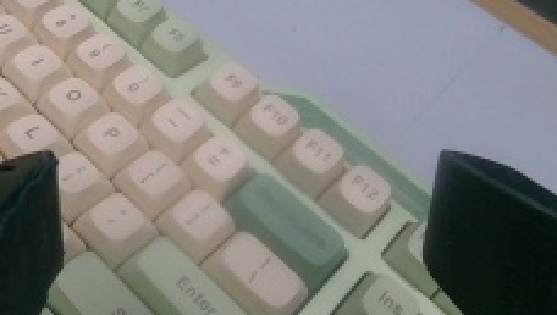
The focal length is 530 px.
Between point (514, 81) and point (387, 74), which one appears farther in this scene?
point (514, 81)

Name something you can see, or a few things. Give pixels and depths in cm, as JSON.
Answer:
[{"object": "keyboard", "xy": [89, 108], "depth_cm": 16.2}]

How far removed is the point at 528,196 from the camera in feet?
0.273

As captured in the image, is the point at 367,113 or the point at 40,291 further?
the point at 367,113

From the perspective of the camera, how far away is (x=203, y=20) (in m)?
0.268

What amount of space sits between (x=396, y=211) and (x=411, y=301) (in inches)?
1.44

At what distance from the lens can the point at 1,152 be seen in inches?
5.81

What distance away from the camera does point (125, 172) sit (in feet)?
0.503

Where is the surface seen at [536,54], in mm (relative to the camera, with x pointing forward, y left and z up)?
(366, -162, 65)

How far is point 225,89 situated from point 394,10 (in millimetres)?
192

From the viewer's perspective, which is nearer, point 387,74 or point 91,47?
point 91,47

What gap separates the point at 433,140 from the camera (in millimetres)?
270

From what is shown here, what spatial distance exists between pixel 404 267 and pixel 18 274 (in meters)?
0.120

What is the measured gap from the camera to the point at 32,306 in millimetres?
79

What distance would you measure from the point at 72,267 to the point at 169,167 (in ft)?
0.142

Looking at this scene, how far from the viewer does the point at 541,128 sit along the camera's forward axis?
310 millimetres

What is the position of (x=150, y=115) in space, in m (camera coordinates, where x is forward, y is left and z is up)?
(0.167, 0.041, 0.013)

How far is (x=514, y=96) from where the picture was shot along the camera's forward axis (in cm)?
32.2
